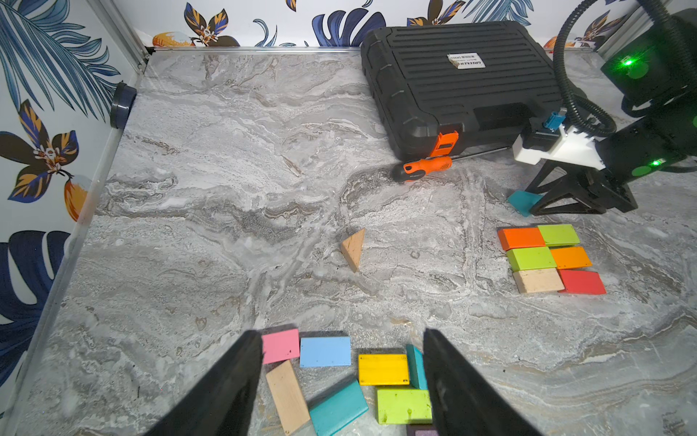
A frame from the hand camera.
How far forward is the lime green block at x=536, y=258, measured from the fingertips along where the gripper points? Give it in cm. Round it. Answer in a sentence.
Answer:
Along the gripper's pointing direction, the lime green block at x=536, y=258 lies ahead of the fingertips by 23 cm.
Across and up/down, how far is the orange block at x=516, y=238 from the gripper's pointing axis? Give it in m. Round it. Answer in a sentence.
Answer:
The alignment correction needed for the orange block at x=516, y=238 in the gripper's frame is 0.27 m right and 0.12 m down.
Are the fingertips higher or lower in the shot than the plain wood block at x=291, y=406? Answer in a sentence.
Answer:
In the shot, the fingertips appear higher than the plain wood block at x=291, y=406.
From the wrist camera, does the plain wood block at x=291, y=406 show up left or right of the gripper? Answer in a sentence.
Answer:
Relative to the gripper, the plain wood block at x=291, y=406 is on the left.
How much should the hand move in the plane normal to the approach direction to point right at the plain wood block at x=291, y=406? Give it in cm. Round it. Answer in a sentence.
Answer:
To center the plain wood block at x=291, y=406 on the tool axis, the gripper moves 6 cm left and 22 cm down.
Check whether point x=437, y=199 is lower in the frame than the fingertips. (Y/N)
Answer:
N.
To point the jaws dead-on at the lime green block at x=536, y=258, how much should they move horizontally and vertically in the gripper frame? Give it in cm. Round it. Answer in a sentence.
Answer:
Aligning the claw with the lime green block at x=536, y=258 in the gripper's own frame takes 29 cm right and 14 cm down.
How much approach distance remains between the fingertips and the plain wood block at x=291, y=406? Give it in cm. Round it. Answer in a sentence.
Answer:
Along where the gripper points, the separation between its tips and the plain wood block at x=291, y=406 is 8 cm.
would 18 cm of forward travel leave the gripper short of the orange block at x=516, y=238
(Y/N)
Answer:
Y
